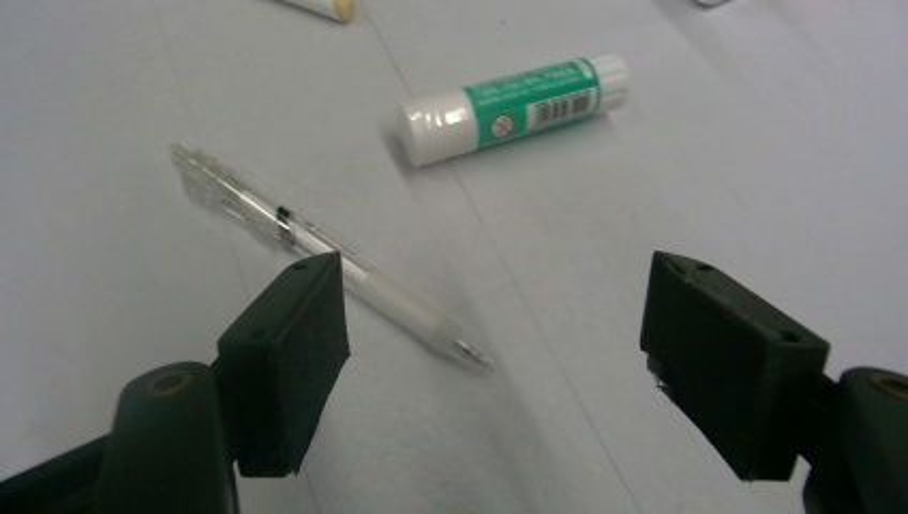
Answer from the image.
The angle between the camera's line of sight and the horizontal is 67°.
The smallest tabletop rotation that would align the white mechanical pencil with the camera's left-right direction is 33°.
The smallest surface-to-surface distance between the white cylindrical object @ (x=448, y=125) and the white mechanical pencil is 4 centimeters.
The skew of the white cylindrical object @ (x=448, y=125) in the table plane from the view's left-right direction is 21°.
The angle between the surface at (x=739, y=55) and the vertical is 90°.
